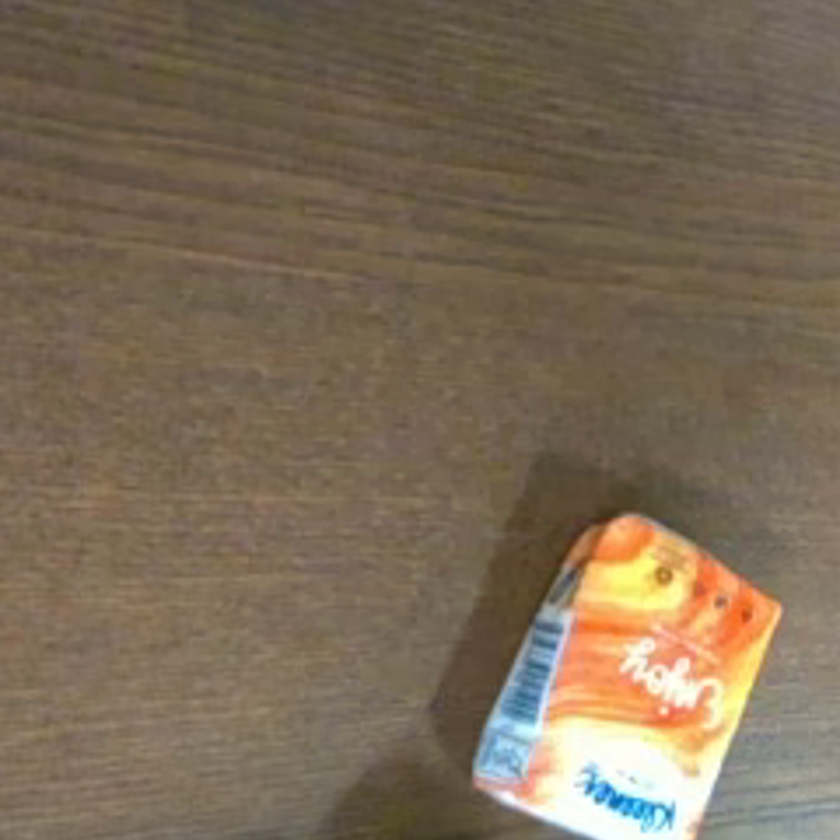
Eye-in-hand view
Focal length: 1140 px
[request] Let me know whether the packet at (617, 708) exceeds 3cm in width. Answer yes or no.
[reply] yes
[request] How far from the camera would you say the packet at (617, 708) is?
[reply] 27.4cm
